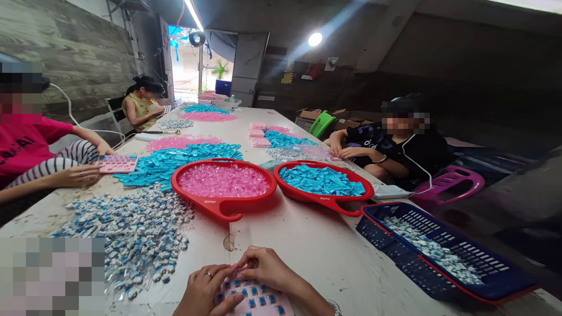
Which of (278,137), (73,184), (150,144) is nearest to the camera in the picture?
(73,184)

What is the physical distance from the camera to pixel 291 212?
1.920ft

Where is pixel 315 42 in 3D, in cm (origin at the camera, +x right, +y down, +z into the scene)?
(55.9, -273.5, 328.7)

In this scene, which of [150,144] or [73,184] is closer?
[73,184]

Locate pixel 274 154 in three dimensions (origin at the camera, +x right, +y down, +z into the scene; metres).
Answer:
(-0.043, -0.026, 0.960)

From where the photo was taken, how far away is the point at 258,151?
96.7cm

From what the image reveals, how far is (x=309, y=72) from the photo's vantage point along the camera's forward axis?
3707 mm

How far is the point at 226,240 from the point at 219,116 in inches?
56.79

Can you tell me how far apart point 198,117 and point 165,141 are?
0.71 m

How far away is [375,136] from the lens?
4.193 feet

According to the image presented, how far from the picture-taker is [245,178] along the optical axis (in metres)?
0.59

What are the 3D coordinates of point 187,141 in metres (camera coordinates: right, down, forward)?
(-0.520, -0.123, 0.843)

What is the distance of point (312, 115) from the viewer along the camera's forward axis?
11.414 ft

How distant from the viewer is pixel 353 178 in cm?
74.6

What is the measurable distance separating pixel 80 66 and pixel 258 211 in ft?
6.28

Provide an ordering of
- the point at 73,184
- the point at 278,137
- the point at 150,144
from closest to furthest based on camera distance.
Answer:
the point at 73,184 < the point at 150,144 < the point at 278,137

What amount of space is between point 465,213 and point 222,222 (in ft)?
9.66

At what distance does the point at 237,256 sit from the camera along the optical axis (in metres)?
0.38

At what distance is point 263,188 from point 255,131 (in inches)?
29.30

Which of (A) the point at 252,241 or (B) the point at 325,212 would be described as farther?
(B) the point at 325,212

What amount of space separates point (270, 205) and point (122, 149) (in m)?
0.81

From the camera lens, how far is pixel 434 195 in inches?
85.03

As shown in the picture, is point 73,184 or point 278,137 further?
point 278,137
